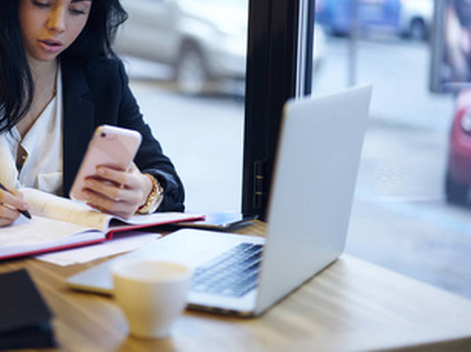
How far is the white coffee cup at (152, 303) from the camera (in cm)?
94.7
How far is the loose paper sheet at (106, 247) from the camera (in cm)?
133.6
